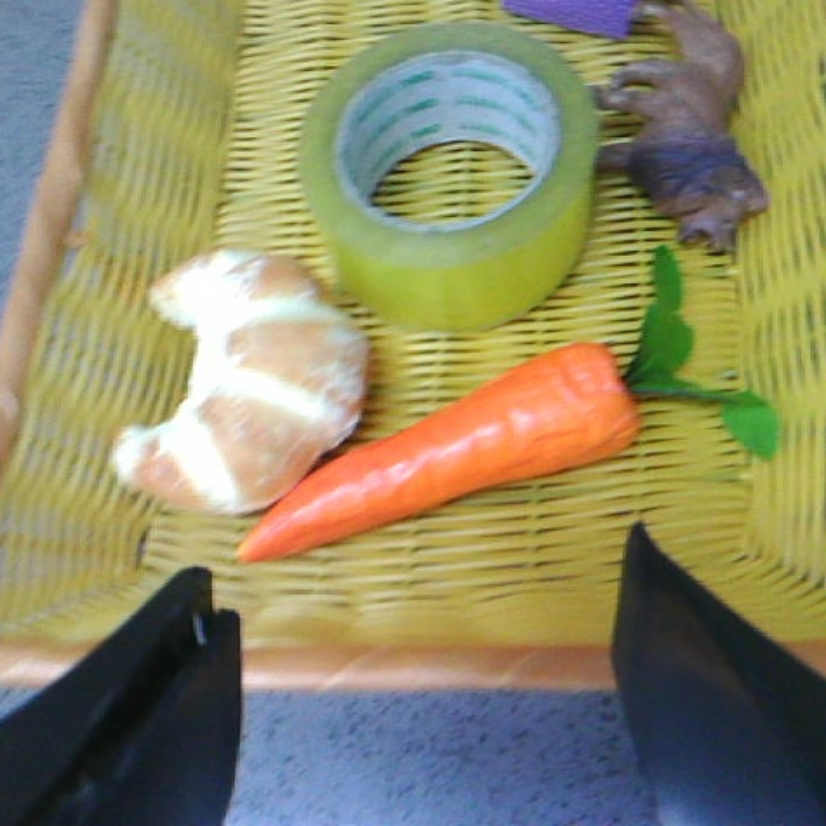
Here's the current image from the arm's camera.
the move, not forward, that aims the claw at the tape near (439,82), in mm?
right: 9, up: 65

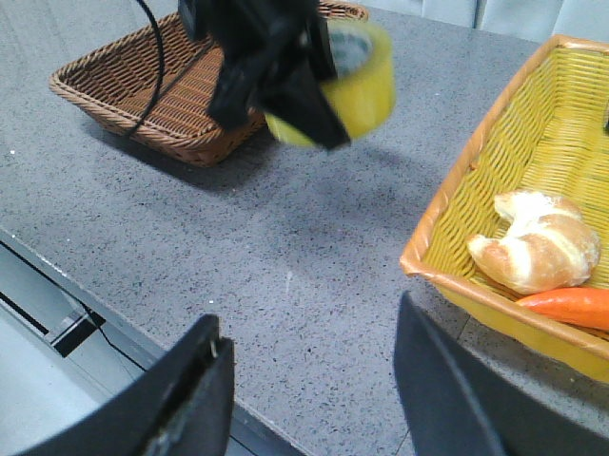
the move, not forward, that aims the claw at the tape, in mm?
right: 36, up: 35

